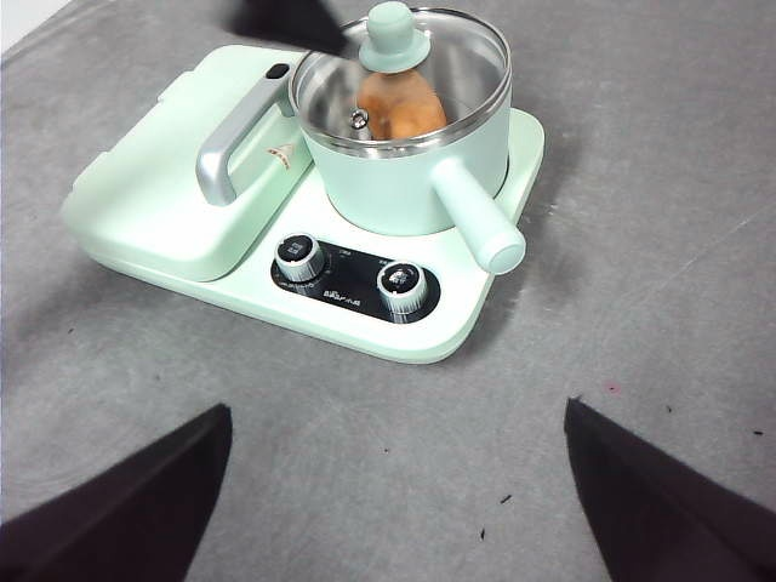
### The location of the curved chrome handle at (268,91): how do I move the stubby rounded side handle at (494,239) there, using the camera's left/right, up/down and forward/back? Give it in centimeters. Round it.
16 cm left; 13 cm up; 11 cm forward

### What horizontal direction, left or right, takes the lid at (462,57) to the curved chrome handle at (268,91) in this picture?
Left

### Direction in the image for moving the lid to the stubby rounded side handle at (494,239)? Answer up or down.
Down

